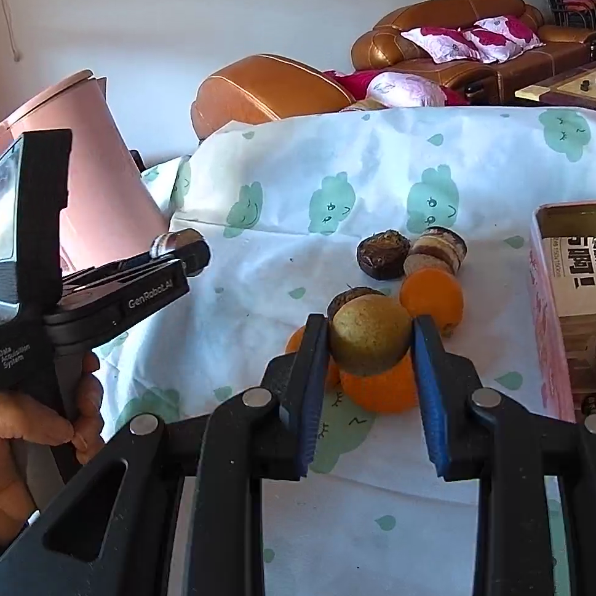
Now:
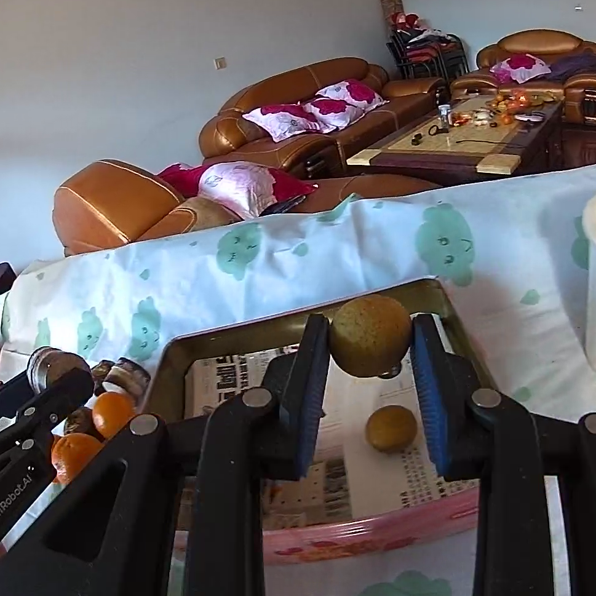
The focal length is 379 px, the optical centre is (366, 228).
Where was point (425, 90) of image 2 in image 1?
[581, 41]
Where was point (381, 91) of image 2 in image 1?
[537, 33]
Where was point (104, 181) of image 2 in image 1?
[266, 73]
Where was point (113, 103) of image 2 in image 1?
[264, 6]
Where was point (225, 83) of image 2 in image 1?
[379, 1]
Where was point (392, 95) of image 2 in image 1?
[548, 39]
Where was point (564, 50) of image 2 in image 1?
out of view
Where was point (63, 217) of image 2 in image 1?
[208, 108]
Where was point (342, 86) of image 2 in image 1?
[501, 20]
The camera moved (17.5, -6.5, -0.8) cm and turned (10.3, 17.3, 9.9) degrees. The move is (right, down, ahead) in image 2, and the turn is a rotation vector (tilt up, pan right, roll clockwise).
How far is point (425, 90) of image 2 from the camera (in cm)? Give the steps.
Match in image 1: (581, 41)
Lens distortion: too large to triangulate
Estimated depth ≈ 329.1 cm
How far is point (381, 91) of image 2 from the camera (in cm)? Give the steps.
Match in image 1: (537, 33)
Lens distortion: too large to triangulate
Estimated depth ≈ 344.8 cm
